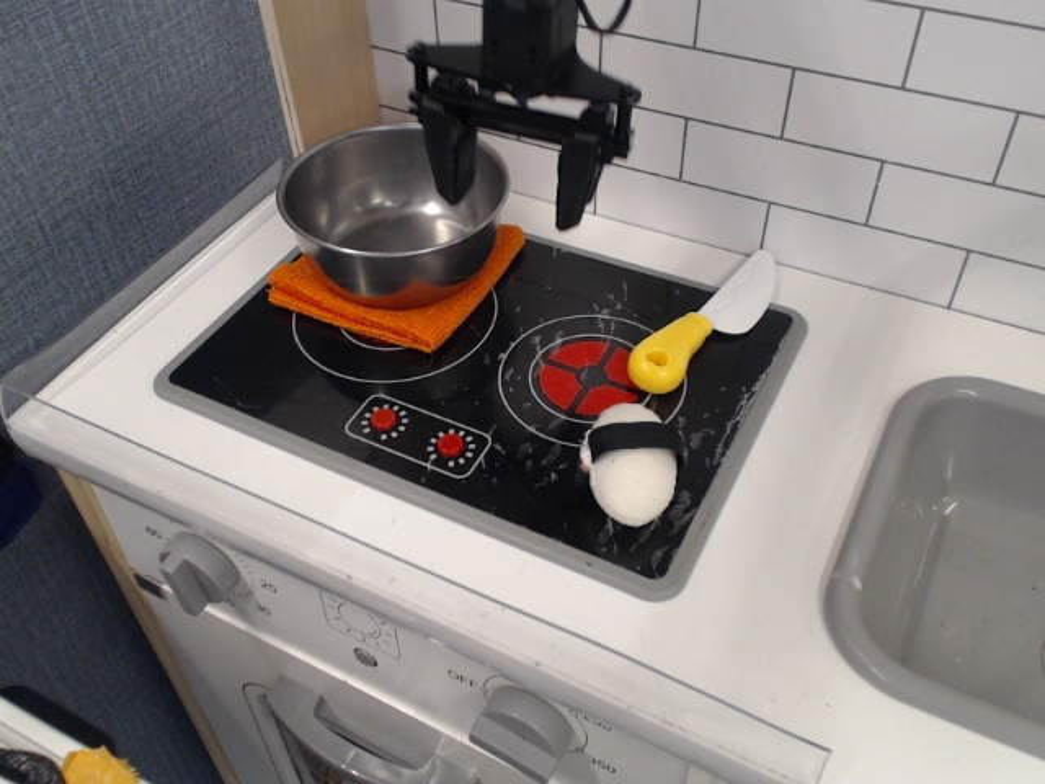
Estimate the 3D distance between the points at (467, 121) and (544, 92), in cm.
4.5
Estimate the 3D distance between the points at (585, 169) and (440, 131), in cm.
6.8
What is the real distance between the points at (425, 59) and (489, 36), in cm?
3.7
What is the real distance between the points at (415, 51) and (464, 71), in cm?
2.8
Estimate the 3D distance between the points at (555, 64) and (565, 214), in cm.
6.4
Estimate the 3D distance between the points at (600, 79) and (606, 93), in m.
0.013
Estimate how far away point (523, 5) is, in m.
0.389
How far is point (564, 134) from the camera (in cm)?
42.6
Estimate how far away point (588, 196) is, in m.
0.433
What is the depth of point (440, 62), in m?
0.424
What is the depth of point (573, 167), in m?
0.424
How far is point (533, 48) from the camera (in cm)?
39.9
